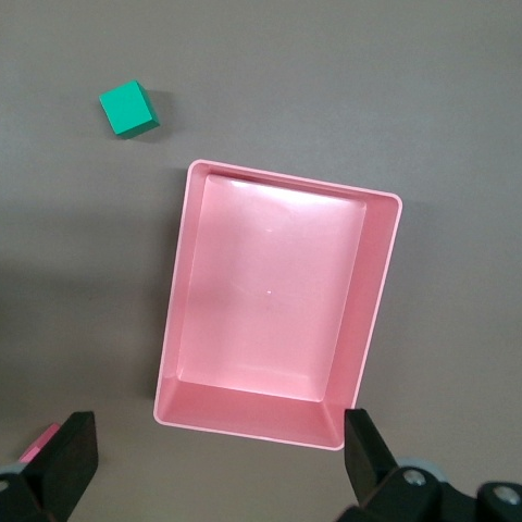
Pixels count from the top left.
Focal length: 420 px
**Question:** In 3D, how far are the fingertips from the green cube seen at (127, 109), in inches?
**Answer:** 17.0

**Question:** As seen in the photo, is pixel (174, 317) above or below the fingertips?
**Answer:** above

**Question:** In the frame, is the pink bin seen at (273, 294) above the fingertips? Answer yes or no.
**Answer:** yes

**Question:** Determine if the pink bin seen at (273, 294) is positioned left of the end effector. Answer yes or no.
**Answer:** no

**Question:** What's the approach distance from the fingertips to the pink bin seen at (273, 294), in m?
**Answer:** 0.421

